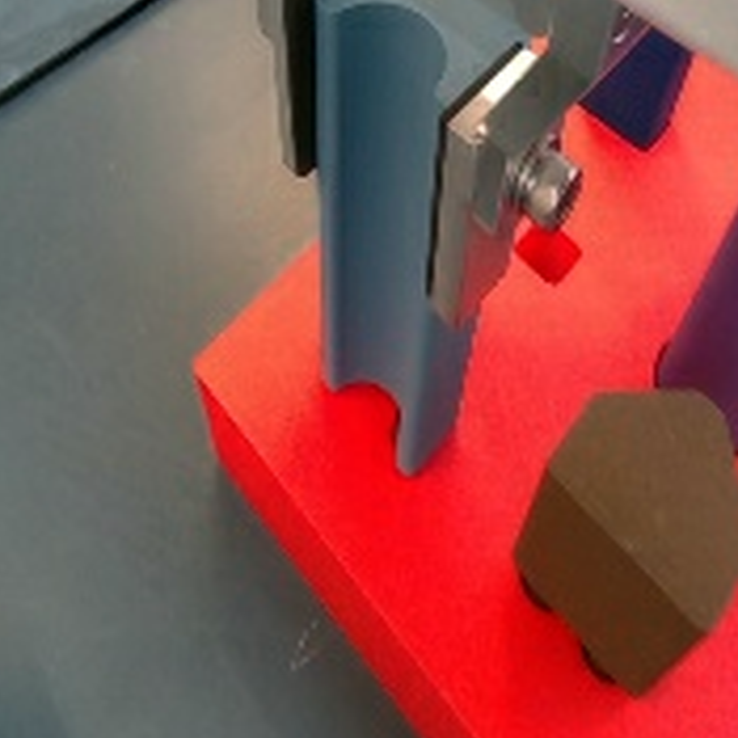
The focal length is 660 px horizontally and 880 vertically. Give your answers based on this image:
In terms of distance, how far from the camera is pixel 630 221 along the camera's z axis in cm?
24.0

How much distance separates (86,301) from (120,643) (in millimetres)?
115

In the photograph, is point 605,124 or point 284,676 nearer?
point 284,676

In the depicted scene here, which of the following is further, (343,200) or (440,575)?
(440,575)

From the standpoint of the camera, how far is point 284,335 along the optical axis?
8.52 inches

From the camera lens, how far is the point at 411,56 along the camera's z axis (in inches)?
5.29

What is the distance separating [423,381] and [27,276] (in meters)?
0.203

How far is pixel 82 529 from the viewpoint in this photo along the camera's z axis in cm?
24.0

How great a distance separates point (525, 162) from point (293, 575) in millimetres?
159

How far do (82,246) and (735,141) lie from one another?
28.0cm

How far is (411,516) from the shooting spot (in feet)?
0.627

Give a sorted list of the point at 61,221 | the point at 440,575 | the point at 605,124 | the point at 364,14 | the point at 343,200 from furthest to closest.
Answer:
1. the point at 61,221
2. the point at 605,124
3. the point at 440,575
4. the point at 343,200
5. the point at 364,14

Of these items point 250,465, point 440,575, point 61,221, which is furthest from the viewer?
point 61,221

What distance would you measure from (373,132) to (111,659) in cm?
16.1

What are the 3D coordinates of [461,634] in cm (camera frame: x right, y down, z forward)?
(2.5, 5.3, 17.7)

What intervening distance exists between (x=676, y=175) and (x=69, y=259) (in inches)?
10.11

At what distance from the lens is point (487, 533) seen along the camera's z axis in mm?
189

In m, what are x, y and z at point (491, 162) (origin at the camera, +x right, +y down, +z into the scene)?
(0.020, -0.026, 0.109)

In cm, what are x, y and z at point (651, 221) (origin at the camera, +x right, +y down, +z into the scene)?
(10.4, -4.1, 24.0)

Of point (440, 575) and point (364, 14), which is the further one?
point (440, 575)

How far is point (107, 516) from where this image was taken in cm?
24.3

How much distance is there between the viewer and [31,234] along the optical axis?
0.298 metres

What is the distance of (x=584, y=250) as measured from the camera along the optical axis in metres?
0.234
